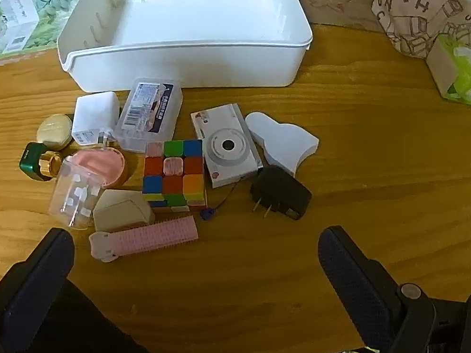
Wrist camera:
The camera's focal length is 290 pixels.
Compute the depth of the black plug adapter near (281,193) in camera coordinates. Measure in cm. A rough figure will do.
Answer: About 27 cm.
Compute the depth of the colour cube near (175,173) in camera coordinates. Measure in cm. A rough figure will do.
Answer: About 26 cm.
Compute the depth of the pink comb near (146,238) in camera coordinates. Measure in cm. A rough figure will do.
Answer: About 26 cm.
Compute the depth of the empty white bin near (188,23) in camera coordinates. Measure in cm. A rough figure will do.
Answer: About 45 cm.
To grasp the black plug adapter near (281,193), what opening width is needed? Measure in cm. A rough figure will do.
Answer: Somewhere near 4 cm.
